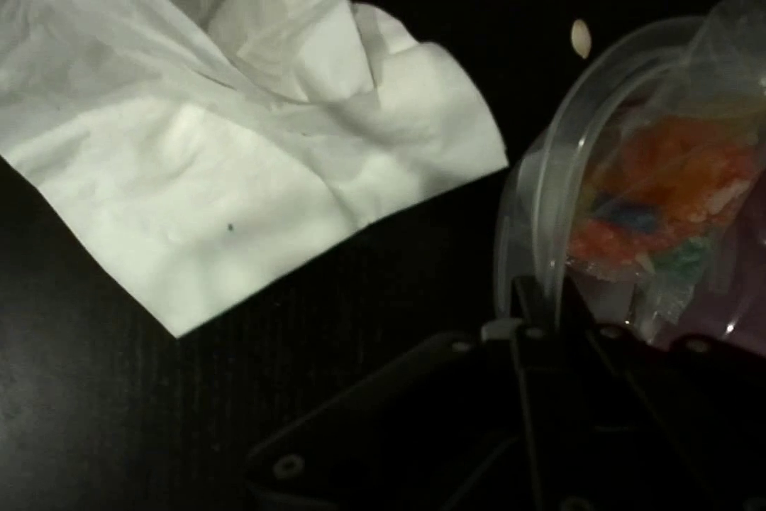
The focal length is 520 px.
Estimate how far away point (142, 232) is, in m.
0.20
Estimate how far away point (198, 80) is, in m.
0.18
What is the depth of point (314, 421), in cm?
9.5
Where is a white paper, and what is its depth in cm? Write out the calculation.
Pixel: (209, 178)
Edge pixels: (15, 167), (500, 167)
Span in pixels = 500 − 15 = 485 px
Physical span ≈ 17.4 cm
Depth = focal length × physical span / span in pixels = 520 × 17.4 / 485 = 18.7 cm
